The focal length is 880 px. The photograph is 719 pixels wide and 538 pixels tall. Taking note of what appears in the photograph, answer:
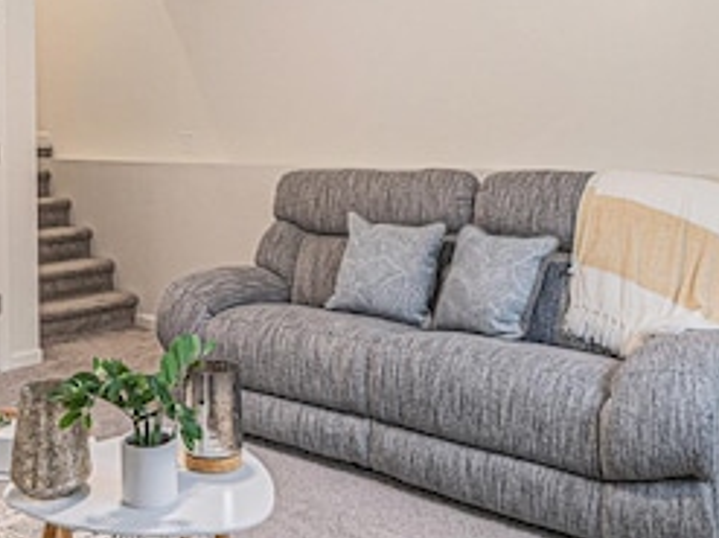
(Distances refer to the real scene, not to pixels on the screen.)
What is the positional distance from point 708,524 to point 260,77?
3.20 m

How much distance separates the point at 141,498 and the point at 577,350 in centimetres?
178

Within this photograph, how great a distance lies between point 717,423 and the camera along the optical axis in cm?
236

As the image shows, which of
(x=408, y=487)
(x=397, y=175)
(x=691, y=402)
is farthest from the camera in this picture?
(x=397, y=175)

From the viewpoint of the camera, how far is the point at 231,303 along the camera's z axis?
11.6ft

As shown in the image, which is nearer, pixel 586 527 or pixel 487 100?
pixel 586 527

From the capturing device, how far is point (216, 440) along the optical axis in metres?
1.82

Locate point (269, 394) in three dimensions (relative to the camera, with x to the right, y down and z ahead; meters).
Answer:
(-0.34, 0.45, 3.24)

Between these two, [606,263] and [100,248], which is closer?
[606,263]

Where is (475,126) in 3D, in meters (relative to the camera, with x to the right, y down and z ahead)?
(0.51, -0.65, 4.01)

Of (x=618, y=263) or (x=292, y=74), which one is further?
(x=292, y=74)

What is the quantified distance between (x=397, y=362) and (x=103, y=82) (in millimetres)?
3438

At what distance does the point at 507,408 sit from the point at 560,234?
86 cm

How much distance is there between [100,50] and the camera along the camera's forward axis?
17.7ft

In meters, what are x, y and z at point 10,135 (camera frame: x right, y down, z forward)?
(-1.72, -0.66, 4.13)

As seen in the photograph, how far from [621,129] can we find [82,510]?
2722mm

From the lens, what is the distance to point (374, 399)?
9.68 feet

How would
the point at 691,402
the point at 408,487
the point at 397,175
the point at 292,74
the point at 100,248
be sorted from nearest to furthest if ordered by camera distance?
the point at 691,402
the point at 408,487
the point at 397,175
the point at 292,74
the point at 100,248

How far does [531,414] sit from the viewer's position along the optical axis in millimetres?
2612

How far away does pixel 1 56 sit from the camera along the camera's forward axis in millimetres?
4032

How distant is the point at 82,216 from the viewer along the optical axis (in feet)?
18.1

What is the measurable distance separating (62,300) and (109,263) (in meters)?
0.41

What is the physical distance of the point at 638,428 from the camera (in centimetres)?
241
